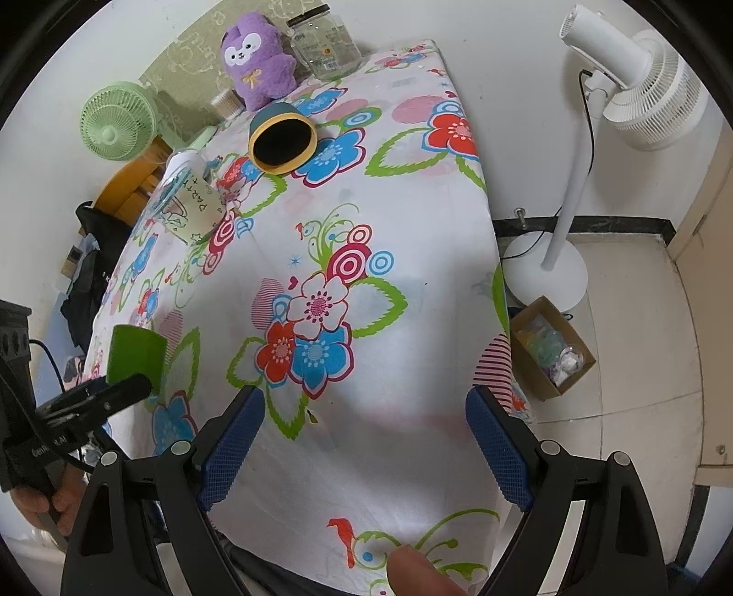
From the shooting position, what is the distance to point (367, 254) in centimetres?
17.1

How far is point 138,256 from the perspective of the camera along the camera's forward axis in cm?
38.7

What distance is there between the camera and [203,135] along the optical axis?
49.5cm

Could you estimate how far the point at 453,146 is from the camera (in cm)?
18.3

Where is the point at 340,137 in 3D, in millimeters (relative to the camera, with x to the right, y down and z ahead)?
(-25, -177, 245)

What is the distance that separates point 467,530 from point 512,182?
2.708 ft

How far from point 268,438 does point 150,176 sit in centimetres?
97.7

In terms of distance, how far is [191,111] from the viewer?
0.495m

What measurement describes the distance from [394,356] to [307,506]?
95mm

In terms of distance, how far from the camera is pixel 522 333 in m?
0.707

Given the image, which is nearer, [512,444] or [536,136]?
[512,444]

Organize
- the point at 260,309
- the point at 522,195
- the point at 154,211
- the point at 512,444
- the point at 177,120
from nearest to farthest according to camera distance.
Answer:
1. the point at 512,444
2. the point at 260,309
3. the point at 154,211
4. the point at 177,120
5. the point at 522,195

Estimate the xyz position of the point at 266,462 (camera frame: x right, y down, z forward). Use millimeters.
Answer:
(-58, 88, 143)

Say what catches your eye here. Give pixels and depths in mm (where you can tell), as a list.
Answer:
- cardboard box (552, 345): 653 mm
- white floor fan (637, 92)

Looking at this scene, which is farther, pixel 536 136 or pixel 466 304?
pixel 536 136

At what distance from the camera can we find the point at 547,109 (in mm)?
423

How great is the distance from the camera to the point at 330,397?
144 millimetres

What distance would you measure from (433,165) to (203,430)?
0.208 meters
